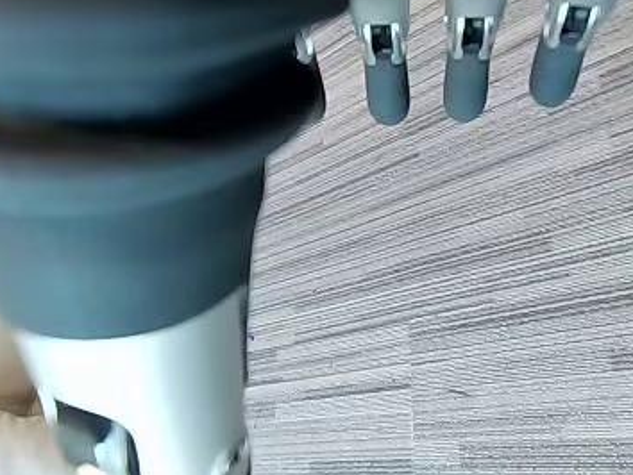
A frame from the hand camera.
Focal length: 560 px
(1) distance camera the spot at x=93, y=72
Solution: 4.7 cm
(2) distance camera the spot at x=213, y=270
Solution: 6.6 cm
(3) distance camera the spot at x=594, y=206
Solution: 69.4 cm
